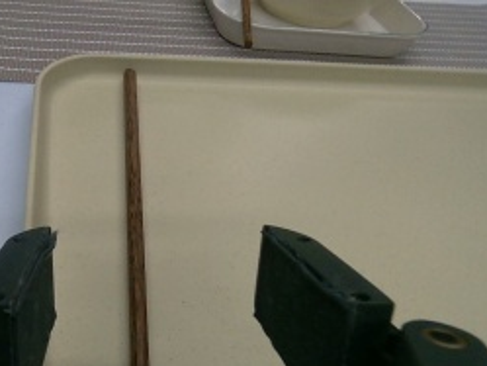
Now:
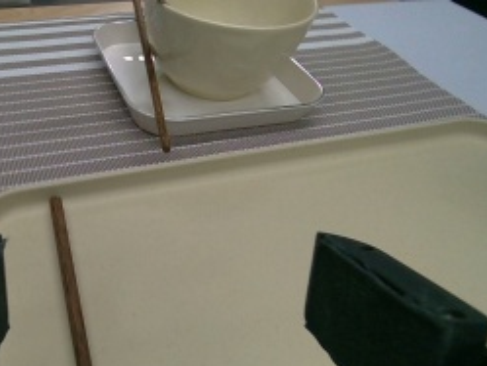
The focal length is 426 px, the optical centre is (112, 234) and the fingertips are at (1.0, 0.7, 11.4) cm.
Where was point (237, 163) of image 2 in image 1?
[318, 73]
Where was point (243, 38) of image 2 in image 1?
out of view
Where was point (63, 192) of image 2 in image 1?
[138, 67]
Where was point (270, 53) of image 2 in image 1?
out of view
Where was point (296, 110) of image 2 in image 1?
[391, 40]
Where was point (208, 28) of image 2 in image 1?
out of view
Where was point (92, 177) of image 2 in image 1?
[168, 58]
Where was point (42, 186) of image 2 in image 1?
[118, 57]
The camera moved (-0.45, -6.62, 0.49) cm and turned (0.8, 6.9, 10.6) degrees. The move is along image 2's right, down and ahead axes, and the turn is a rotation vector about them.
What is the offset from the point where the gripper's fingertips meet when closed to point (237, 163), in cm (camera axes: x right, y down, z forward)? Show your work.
Same point in image 1: (318, 73)
Lens distortion: small
Corrected for the turn = (318, 73) rotated by (-0.8, -6.9, -10.6) degrees = (227, 58)
Parallax in y = 58 - 163 = -105 px
Pixels from centre = 58 - 234 = -176 px
Depth = (focal length × move down - pixels from centre × move ahead) / parallax = (426 × (-6.62) - (-176) × 0.49) / (-105) = (-2820.12 - (-86.24)) / (-105) = -2733.88 / (-105) = 26.0 cm
Right of the camera = (x - centre x) × depth / focal length = (237 - 112) × 26.0 / 426 = 7.6 cm
Down from the camera = (y - centre y) × depth / focal length = (163 - 234) × 26.0 / 426 = -4.3 cm
Offset = (right, down, depth) - fingertips = (7.6, -4.3, 26.0) - (1.0, 0.7, 11.4) = (6.6, -5.0, 14.6) cm
Between the fingers? no
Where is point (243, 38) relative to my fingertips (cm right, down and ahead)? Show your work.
Same point in image 1: out of view, so can't triangulate
Depth ≈ 25.8 cm
Right of the camera = (x - centre x) × depth / focal length = (243 - 112) × 25.8 / 426 = 7.9 cm
Down from the camera = (y - centre y) × depth / focal length = (38 - 234) × 25.8 / 426 = -11.9 cm
Offset = (right, down, depth) - fingertips = (7.9, -11.9, 25.8) - (1.0, 0.7, 11.4) = (6.9, -12.6, 14.4) cm
Between the fingers? no
